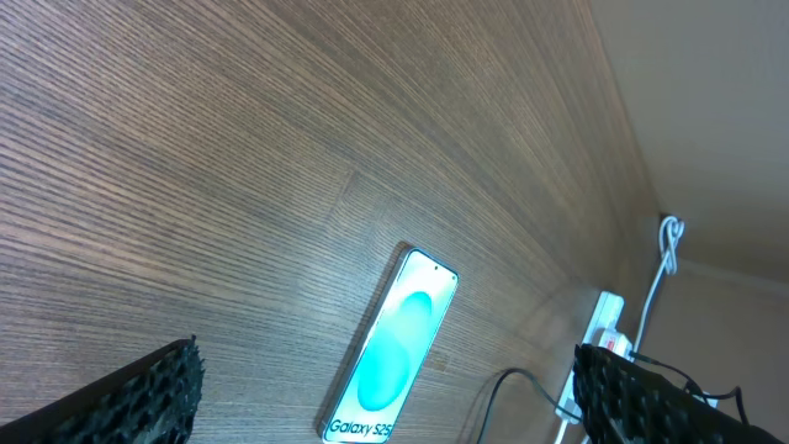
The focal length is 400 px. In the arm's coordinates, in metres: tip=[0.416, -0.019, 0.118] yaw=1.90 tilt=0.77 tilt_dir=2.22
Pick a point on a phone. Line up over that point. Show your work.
Phone: at (374, 389)
Going straight down, the gripper lands at: (204, 242)
Gap right in the image ≈ 0.102 m
Gap up in the image ≈ -0.130 m
Image right, in the arm's axes = (cos(yaw), sin(yaw)) = (cos(1.90), sin(1.90)) = (-0.323, 0.946)
Image up, in the arm's axes = (-sin(yaw), cos(yaw)) = (-0.946, -0.323)
Move = gap right × image right + gap up × image up = 0.102 × (-0.323, 0.946) + (-0.130) × (-0.946, -0.323) = (0.090, 0.138) m
Goal = tip + move = (0.416, -0.019) + (0.090, 0.138) = (0.506, 0.119) m
Length of the move = √(0.090² + 0.138²) = 0.165 m
Lined up already (within 0.02 m)? 0.165 ≥ 0.02, so no
